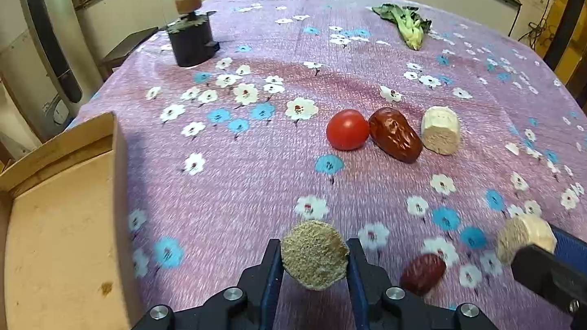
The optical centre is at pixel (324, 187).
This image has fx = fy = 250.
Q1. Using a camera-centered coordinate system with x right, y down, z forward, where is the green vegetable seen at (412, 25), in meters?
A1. (0.155, -0.244, 0.315)

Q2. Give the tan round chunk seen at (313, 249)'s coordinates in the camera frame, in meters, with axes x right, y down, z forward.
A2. (0.000, 0.030, 0.107)

